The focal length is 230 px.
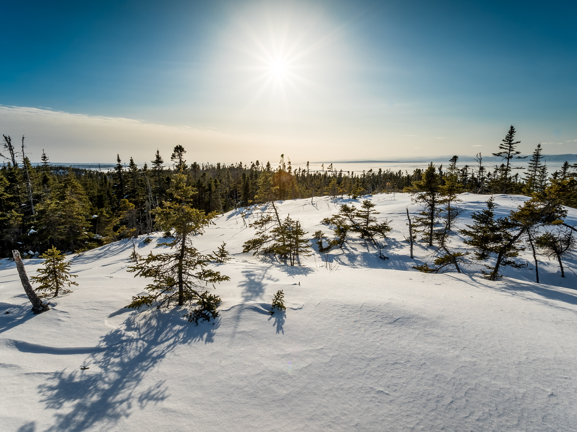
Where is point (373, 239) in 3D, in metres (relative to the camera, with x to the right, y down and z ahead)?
(7.71, 2.17, 21.54)

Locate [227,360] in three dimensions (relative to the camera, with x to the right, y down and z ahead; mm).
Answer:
(-1309, 3092, 4965)

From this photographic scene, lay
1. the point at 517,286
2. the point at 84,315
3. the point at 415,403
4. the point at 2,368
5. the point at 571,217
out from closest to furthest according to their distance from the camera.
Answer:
the point at 415,403 < the point at 2,368 < the point at 84,315 < the point at 517,286 < the point at 571,217

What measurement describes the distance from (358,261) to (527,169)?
203ft

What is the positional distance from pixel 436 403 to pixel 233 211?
41.1 m

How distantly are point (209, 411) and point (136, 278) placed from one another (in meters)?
7.87

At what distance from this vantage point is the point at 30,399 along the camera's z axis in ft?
13.0

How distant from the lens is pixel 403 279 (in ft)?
34.2

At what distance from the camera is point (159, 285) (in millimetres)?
6501

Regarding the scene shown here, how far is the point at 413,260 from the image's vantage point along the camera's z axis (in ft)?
61.9

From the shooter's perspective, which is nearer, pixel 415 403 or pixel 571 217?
pixel 415 403

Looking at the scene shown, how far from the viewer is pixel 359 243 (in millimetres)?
22190

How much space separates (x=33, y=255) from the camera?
2718 centimetres

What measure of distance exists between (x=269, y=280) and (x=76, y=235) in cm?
3223

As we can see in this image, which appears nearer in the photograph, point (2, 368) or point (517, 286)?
point (2, 368)

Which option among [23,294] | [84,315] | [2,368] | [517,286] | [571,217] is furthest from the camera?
[571,217]

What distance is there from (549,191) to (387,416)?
12.7 meters

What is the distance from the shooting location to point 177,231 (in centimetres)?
635

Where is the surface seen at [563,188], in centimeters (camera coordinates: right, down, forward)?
(1169, -118, 1021)

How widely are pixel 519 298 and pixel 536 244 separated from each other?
355 inches

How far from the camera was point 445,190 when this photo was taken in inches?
677

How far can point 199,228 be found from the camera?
660 centimetres
